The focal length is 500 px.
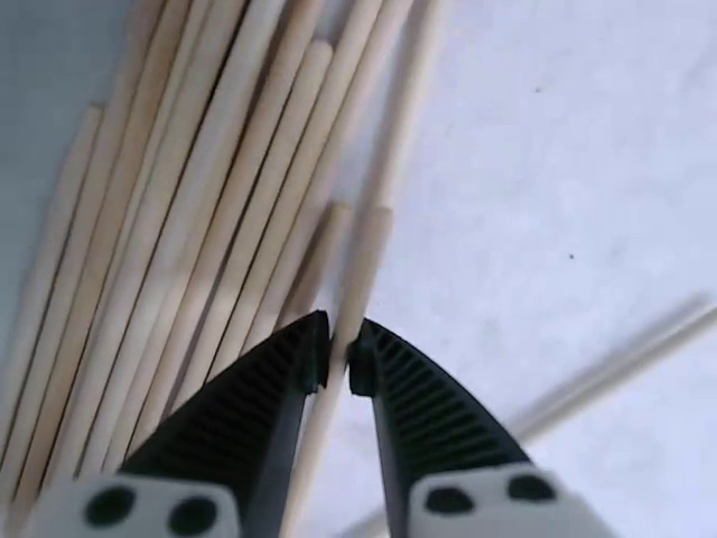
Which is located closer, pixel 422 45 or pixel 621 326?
pixel 422 45

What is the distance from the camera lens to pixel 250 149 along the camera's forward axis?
11.2cm

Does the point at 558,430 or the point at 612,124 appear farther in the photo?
the point at 558,430

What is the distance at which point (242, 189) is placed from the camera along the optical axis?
116 millimetres

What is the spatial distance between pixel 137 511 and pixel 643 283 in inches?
4.66

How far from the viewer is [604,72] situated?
4.15 inches

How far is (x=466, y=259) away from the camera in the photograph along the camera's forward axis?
12.4 cm

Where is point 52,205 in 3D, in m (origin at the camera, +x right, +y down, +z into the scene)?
(-0.074, -0.015, 0.118)

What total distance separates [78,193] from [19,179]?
15mm

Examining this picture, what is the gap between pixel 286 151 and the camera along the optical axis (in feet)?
0.37

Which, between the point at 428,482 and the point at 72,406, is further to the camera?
the point at 72,406

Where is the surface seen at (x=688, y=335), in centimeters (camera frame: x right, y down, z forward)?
(8.3, 1.7, 13.2)

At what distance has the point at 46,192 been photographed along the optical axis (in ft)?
0.39

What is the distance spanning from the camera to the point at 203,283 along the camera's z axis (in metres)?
0.13

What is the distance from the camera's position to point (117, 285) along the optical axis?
0.412 feet

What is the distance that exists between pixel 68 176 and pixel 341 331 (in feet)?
0.24

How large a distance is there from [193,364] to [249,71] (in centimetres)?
7.8

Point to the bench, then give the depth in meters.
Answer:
[559,168], 0.114 meters
